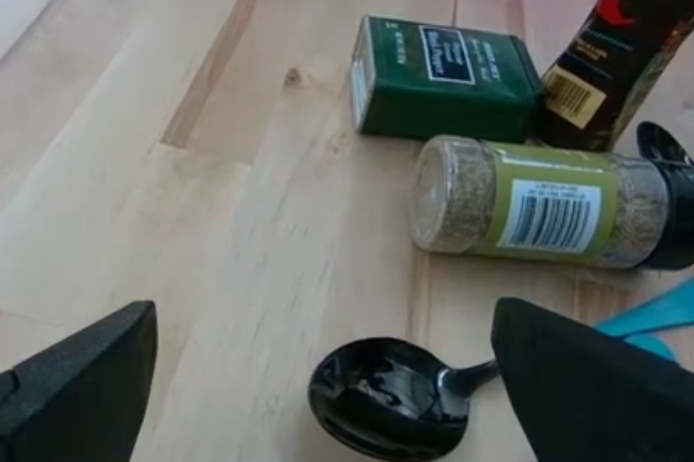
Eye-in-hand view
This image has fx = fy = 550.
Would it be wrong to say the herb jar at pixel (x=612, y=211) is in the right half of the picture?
No
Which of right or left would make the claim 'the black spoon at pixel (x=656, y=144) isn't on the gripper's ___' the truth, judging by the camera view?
Left
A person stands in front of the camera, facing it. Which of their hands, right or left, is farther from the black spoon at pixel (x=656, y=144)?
Right
